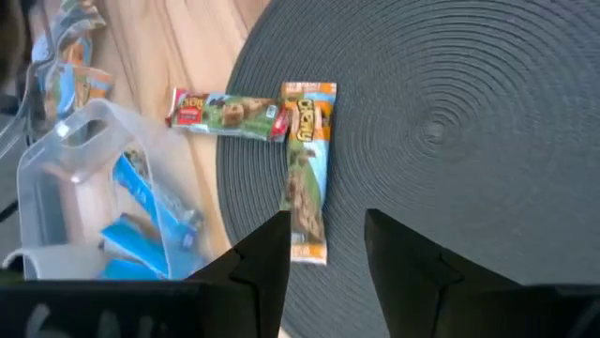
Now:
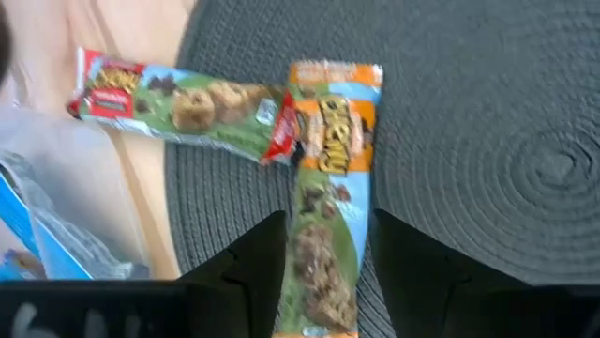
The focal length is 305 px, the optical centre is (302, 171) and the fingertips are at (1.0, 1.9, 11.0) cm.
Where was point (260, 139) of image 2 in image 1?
[267, 126]
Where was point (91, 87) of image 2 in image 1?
[178, 108]
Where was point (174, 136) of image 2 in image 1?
[222, 131]
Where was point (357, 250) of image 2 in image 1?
[319, 184]
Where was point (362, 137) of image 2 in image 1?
[321, 120]
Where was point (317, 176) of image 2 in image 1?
[296, 143]
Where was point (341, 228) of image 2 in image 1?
[310, 171]
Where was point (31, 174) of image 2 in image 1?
[140, 160]
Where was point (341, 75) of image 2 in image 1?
[311, 88]
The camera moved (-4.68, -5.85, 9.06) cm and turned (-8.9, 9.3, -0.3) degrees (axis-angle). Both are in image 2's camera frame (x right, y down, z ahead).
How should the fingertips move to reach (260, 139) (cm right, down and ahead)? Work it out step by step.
Match in image 1: (267, 126)
Lens distortion: small
Corrected for the turn = (267, 126) rotated by (8.9, -9.3, 0.3) degrees = (213, 73)
Shift in y = 73 - 139 = -66 px
Pixels from centre = 73 - 171 = -98 px
Depth = (focal length * move down - pixels from centre * move ahead) / shift = (305 * (-5.85) - (-98) * 9.06) / (-66) = (-1784.25 - (-887.88)) / (-66) = -896.37 / (-66) = 13.6 cm
Right of the camera = (x - centre x) * depth / focal length = (260 - 302) * 13.6 / 305 = -1.9 cm
Down from the camera = (y - centre y) * depth / focal length = (139 - 171) * 13.6 / 305 = -1.4 cm
Offset = (right, down, depth) - fingertips = (-1.9, -1.4, 13.6) - (1.0, 1.9, 11.0) = (-2.9, -3.3, 2.6) cm
Between the fingers? no
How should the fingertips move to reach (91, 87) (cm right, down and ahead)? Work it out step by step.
Match in image 1: (178, 108)
Lens distortion: small
Corrected for the turn = (178, 108) rotated by (8.9, -9.3, 0.3) degrees = (108, 47)
Shift in y = 47 - 87 = -40 px
Pixels from centre = 47 - 171 = -124 px
Depth = (focal length * move down - pixels from centre * move ahead) / shift = (305 * (-5.85) - (-124) * 9.06) / (-40) = (-1784.25 - (-1123.44)) / (-40) = -660.81 / (-40) = 16.5 cm
Right of the camera: about -11.6 cm
Down from the camera: about -4.6 cm
Offset = (right, down, depth) - fingertips = (-11.6, -4.6, 16.5) - (1.0, 1.9, 11.0) = (-12.6, -6.5, 5.5) cm
Between the fingers? no
